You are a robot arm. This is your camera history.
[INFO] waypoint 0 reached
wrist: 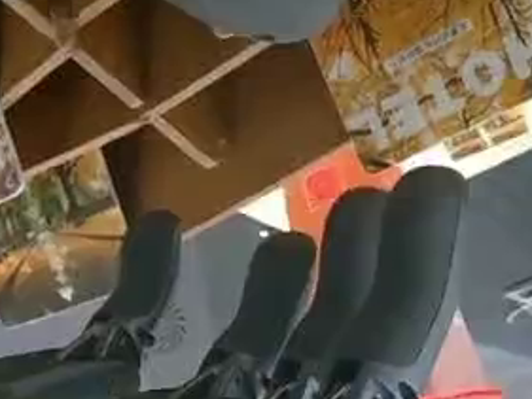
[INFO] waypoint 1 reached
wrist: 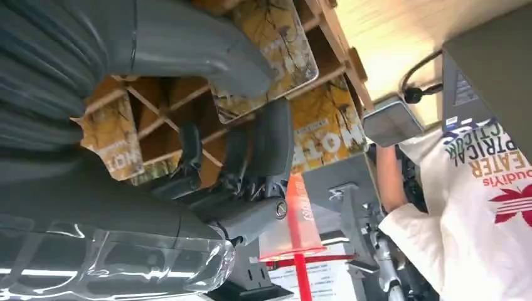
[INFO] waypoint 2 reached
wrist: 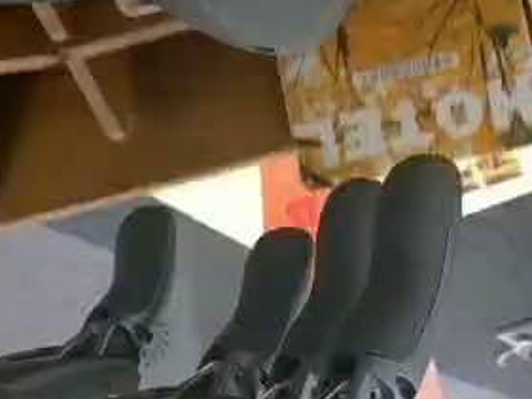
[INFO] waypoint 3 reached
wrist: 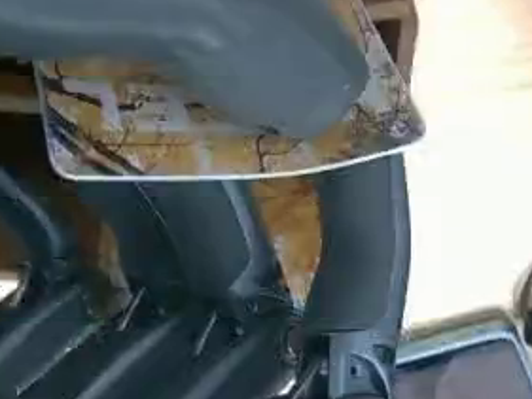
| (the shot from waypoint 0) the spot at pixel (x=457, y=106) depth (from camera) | 19.3 centimeters |
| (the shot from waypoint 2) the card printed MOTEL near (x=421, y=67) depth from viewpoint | 18.4 centimeters |
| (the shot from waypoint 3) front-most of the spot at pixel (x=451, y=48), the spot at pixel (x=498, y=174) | the spot at pixel (x=451, y=48) |
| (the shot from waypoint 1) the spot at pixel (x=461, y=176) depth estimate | 71.9 centimeters |
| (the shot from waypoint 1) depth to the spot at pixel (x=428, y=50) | 31.0 centimeters |
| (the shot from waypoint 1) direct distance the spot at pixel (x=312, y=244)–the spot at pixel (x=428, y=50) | 26.4 centimeters |
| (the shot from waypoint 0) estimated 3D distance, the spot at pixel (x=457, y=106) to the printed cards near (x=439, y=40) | 1.7 centimeters |
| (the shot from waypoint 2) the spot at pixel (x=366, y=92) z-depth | 18.7 centimeters |
